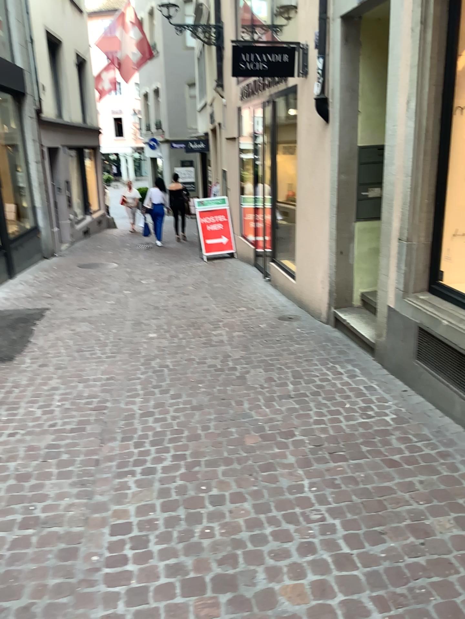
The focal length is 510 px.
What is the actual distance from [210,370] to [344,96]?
2.67 m

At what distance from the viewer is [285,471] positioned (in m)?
2.70

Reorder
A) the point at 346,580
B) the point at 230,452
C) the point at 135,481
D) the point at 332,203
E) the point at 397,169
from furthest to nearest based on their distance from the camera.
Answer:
1. the point at 332,203
2. the point at 397,169
3. the point at 230,452
4. the point at 135,481
5. the point at 346,580

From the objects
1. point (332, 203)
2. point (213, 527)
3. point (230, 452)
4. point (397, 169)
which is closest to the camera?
point (213, 527)

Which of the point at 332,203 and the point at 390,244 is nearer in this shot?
the point at 390,244

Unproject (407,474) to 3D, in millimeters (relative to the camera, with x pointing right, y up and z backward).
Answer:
(886, -866, -2600)

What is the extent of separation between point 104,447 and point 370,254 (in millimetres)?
2860

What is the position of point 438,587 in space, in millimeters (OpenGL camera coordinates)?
(755, -1041, -1879)

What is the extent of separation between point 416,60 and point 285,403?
2.38m

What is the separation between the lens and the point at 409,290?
359 cm

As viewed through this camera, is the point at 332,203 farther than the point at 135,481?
Yes

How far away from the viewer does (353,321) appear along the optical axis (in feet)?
15.7

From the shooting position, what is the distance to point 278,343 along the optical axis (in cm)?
473

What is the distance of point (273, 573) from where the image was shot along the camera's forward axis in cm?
201

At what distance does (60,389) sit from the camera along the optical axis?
12.9 ft

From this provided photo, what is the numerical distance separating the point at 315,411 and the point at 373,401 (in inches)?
16.2

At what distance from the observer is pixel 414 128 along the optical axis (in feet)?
10.9

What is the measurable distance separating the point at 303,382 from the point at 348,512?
156 cm

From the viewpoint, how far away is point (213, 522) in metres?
2.32

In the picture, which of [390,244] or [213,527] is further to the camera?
[390,244]

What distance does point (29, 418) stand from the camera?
3463 millimetres

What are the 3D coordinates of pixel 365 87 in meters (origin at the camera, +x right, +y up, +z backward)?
(1.24, 2.00, -4.76)

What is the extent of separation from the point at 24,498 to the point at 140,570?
846 millimetres
